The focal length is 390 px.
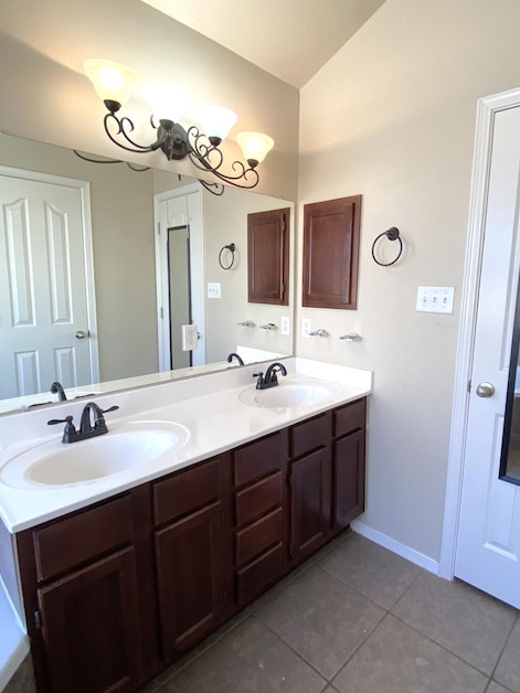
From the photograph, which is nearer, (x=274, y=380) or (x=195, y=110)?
(x=195, y=110)

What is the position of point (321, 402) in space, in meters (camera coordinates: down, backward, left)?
(0.27, -1.85, -0.31)

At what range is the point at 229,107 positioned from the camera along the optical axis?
1.84 m

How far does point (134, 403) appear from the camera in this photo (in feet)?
5.59

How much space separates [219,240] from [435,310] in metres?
1.13

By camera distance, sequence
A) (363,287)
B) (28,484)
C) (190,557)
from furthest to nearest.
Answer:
(363,287) → (190,557) → (28,484)

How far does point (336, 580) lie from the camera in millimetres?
1865

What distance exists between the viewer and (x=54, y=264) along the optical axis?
1516 mm

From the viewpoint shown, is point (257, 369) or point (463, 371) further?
point (257, 369)

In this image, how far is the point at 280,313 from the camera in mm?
2285

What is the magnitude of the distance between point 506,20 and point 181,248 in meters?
1.60

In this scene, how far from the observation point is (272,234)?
2186 millimetres

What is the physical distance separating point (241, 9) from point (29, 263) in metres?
1.36

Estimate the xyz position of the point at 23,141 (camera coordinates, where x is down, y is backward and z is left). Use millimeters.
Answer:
(-701, -1371, 797)

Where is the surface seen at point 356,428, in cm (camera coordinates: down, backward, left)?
(43, -199, -51)

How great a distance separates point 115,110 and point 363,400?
166cm

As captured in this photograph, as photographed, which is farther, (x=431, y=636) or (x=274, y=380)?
(x=274, y=380)

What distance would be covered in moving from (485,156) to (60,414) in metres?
1.95

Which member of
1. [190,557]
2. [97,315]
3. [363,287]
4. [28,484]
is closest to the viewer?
[28,484]

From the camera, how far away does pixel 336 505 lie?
1.97 meters

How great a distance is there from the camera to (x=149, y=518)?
1259 millimetres

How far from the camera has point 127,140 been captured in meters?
1.56

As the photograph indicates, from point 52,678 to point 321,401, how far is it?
4.30 feet
